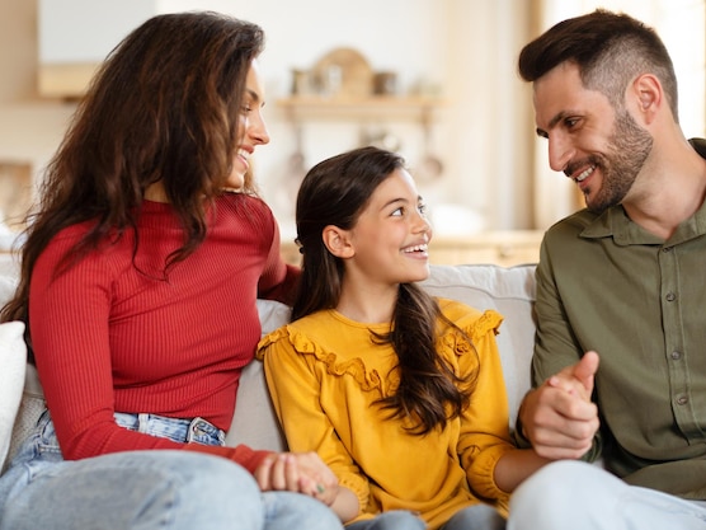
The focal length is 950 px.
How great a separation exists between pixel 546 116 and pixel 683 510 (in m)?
0.78

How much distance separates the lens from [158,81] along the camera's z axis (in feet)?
5.43

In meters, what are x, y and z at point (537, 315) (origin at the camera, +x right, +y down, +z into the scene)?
(0.37, 0.10, 1.90)

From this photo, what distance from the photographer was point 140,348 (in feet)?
5.39

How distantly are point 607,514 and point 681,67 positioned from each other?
10.6ft

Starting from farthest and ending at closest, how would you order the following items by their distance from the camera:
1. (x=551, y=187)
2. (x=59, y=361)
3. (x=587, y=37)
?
1. (x=551, y=187)
2. (x=587, y=37)
3. (x=59, y=361)

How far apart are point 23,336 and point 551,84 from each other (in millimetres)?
1104

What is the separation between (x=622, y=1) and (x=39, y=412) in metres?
3.60

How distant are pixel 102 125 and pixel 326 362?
0.59m

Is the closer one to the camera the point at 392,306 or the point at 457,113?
the point at 392,306

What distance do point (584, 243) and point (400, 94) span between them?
3.74 metres

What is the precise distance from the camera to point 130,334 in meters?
1.64

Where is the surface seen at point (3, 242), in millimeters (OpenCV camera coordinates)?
(-1634, -107, 4478)

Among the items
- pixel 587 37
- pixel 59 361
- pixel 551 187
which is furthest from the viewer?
pixel 551 187

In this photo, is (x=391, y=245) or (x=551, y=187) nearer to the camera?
(x=391, y=245)

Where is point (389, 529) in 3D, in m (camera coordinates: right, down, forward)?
(0.06, 0.42, 1.50)

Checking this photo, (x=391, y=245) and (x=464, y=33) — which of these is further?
(x=464, y=33)

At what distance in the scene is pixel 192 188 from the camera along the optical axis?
1653 millimetres

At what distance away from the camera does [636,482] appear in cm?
169

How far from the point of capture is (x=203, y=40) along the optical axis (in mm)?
1684

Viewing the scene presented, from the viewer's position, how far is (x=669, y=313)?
1.70m

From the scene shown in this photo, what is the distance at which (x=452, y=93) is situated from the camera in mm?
5577

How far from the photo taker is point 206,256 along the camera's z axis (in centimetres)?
176
